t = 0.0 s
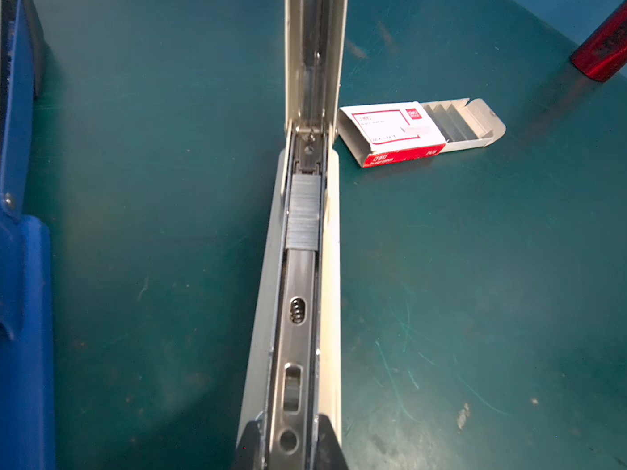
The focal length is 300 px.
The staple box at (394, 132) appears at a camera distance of 20.2 centimetres.
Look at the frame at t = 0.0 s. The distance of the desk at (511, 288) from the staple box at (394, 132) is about 11.0 centimetres.
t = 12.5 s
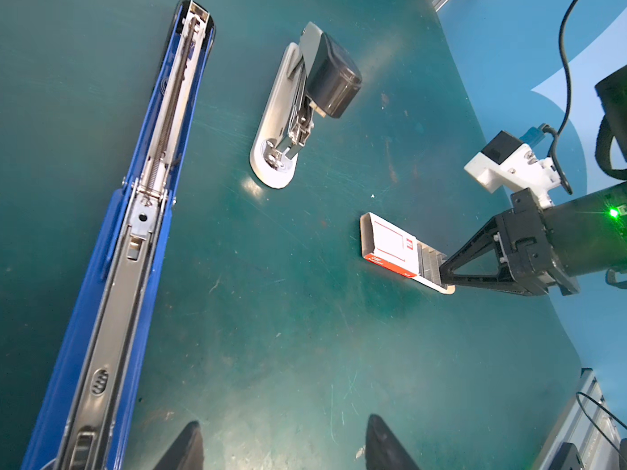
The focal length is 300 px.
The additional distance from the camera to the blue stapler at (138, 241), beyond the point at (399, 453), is 5.6 centimetres.
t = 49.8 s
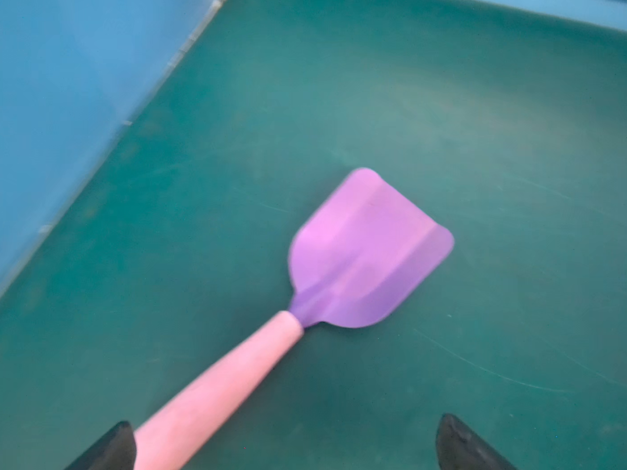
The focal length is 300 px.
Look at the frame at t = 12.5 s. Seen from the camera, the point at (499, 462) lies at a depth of 30.5 centimetres.
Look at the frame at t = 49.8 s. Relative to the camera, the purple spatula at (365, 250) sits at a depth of 18.0 centimetres.
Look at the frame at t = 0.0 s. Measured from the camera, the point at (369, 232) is 17.0 centimetres away.
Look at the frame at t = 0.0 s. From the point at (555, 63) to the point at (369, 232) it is 35.9 centimetres.
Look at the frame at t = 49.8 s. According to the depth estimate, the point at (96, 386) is 14.6 centimetres from the camera.
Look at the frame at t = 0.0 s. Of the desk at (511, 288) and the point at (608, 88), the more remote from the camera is the point at (608, 88).
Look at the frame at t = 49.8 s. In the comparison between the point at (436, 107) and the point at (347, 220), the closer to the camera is the point at (347, 220).
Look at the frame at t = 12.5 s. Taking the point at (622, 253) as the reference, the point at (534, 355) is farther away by 20.7 centimetres.
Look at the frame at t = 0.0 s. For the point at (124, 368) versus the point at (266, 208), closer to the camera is the point at (124, 368).
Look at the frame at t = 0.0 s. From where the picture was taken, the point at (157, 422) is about 9.6 centimetres away.
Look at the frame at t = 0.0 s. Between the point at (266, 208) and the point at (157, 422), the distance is 9.9 centimetres.
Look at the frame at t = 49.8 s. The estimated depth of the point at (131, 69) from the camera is 26.7 centimetres.
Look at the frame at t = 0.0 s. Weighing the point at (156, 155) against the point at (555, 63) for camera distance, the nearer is the point at (156, 155).
